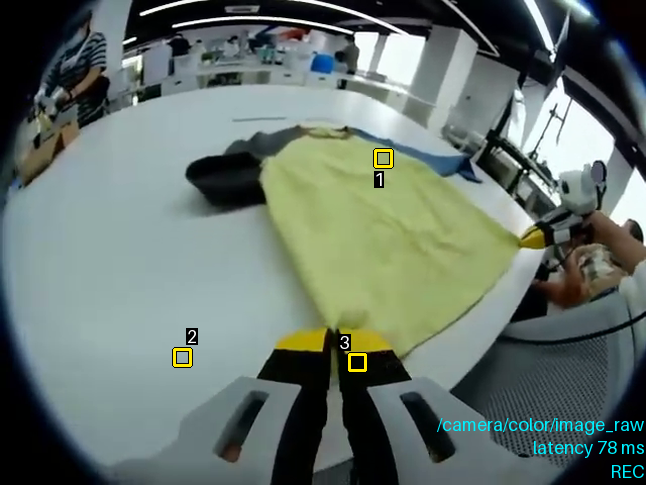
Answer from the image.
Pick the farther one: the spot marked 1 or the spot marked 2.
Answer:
the spot marked 1
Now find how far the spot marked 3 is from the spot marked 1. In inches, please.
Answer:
around 13.4 in
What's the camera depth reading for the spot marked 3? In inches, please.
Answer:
around 3.0 in
